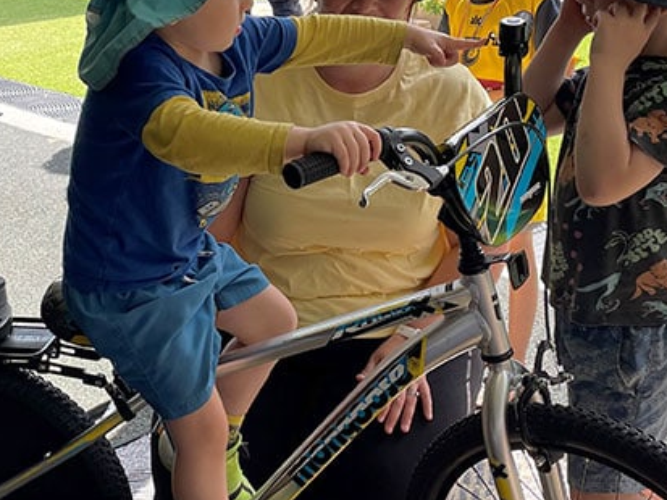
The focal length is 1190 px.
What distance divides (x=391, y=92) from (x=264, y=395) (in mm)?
766

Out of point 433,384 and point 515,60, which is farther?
point 433,384

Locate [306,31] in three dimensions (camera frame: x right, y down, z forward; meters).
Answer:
(-0.05, -0.40, 2.19)

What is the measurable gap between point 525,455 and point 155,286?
699 millimetres

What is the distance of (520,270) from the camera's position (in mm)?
1989

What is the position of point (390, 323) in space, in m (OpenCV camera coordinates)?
(0.10, 0.13, 2.09)

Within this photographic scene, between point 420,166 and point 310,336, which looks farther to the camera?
point 310,336

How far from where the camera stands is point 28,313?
430cm

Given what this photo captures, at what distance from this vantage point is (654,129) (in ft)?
6.43

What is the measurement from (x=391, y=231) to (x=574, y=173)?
576 millimetres

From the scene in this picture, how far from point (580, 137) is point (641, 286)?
30cm

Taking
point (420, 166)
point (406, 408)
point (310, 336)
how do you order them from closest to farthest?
point (420, 166)
point (310, 336)
point (406, 408)

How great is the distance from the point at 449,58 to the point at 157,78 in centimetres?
59

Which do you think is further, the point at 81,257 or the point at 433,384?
the point at 433,384

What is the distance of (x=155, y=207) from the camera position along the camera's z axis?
1.96 m

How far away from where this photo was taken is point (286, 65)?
2.22 meters

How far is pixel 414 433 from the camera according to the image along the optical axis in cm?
274

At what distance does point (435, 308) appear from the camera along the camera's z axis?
204cm

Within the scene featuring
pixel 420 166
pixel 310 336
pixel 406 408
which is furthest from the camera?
pixel 406 408

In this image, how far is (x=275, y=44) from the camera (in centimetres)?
215

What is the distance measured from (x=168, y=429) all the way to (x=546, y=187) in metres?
0.78

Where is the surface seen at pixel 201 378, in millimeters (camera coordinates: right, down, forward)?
(-224, 218, 2040)

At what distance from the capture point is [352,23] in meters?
2.20
